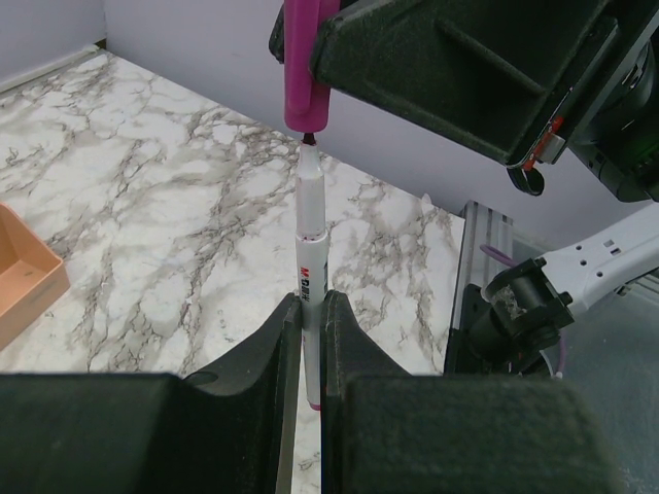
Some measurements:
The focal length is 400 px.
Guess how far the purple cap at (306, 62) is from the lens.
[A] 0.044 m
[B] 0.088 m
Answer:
B
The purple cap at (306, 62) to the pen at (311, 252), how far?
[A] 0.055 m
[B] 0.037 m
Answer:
A
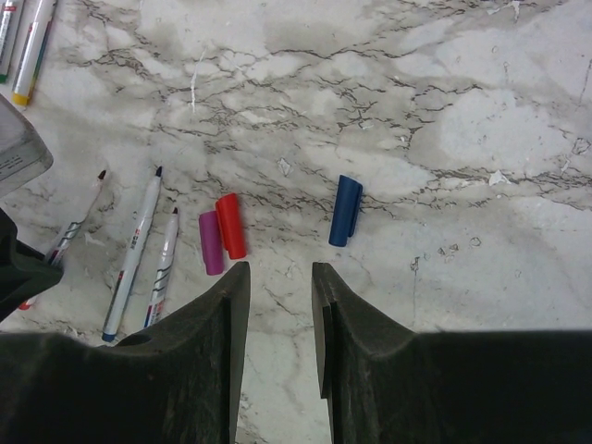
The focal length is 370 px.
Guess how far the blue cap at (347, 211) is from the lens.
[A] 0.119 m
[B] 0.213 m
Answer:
B
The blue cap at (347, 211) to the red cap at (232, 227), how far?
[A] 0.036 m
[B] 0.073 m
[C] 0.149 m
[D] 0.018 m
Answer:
B
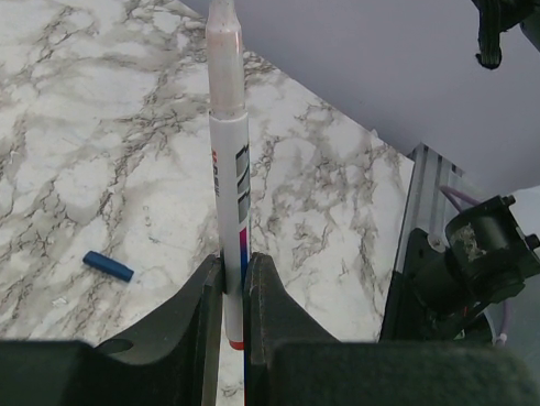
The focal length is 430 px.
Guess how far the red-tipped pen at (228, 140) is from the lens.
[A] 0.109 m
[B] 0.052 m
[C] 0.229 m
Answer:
A
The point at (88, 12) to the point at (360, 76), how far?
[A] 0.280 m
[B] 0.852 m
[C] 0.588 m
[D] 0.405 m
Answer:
D
